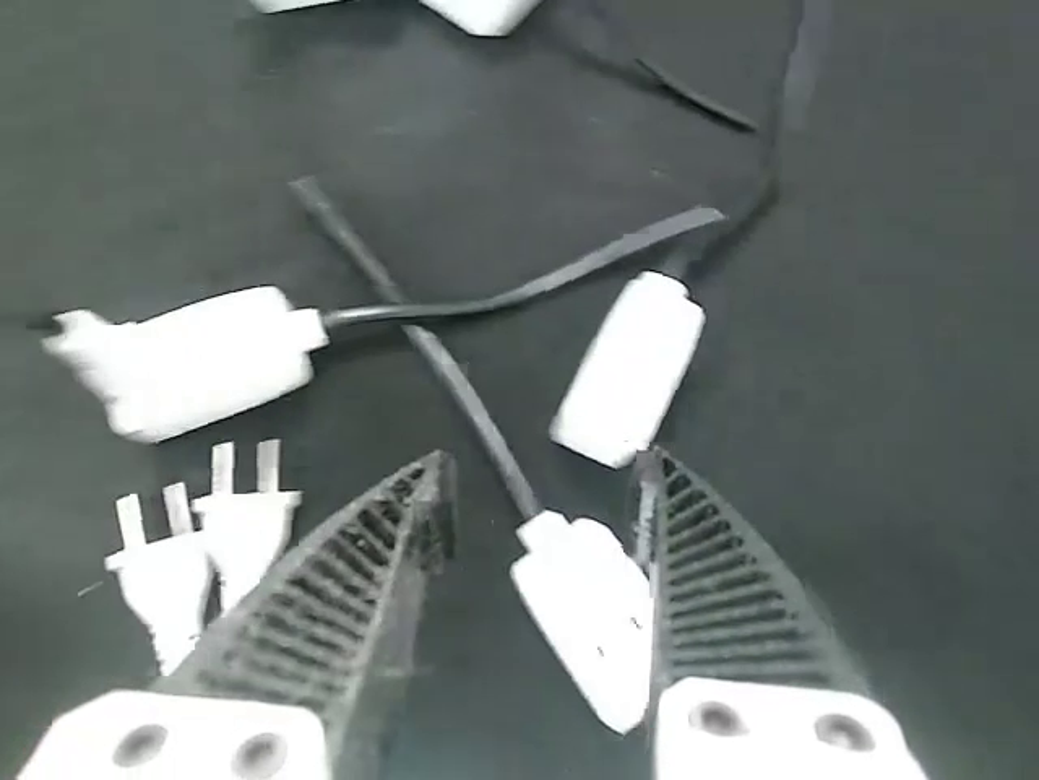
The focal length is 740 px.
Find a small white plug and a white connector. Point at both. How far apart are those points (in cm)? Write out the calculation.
Small white plug: pixel (164, 576), depth ≈ 20.3 cm
White connector: pixel (168, 374), depth ≈ 20.1 cm
Offset in the image plane ≈ 5.5 cm
Depth offset = 20.3 − 20.1 = 0.2 cm
Total distance = √(offset in the image plane² + depth offset²) = √(5.5² + 0.2²) = 5.5 cm
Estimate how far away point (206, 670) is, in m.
0.085
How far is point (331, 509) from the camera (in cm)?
21.4
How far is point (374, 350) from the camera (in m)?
0.226
